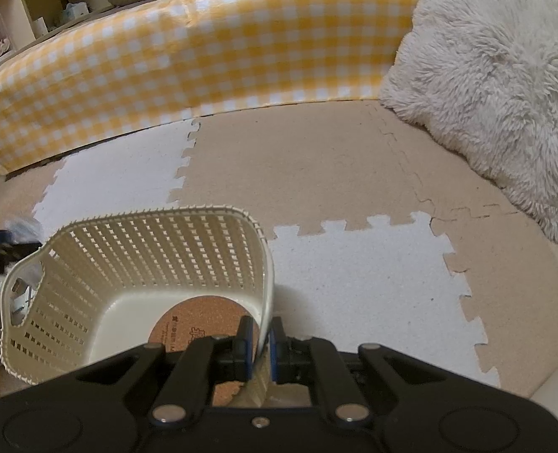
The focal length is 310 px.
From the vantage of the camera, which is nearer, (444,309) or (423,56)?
(444,309)

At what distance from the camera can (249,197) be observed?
13.95 inches

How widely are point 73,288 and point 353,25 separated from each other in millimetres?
492

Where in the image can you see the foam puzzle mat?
(362,273)

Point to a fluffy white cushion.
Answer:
[508, 81]

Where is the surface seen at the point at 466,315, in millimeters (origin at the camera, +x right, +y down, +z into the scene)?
(163, 73, 226)

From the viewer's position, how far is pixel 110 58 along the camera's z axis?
1.286 ft

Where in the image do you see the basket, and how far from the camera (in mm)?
[156, 257], 242 mm

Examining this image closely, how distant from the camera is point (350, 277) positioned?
0.27 meters

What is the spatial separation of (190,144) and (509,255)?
0.45 m

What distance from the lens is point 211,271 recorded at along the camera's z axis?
248 millimetres

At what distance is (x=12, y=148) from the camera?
477 millimetres

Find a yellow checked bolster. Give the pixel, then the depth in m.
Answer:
(194,65), 0.428 m

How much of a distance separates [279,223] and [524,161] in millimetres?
290

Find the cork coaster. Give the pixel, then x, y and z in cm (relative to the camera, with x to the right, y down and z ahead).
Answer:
(197,322), at (-6.6, 7.8, 23.9)

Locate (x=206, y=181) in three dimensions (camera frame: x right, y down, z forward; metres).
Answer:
(-0.091, -0.057, 0.386)

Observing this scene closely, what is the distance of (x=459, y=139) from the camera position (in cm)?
34.0

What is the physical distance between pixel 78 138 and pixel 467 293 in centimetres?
66.4

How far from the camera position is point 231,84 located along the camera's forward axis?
0.47 metres

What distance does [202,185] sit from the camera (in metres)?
0.38
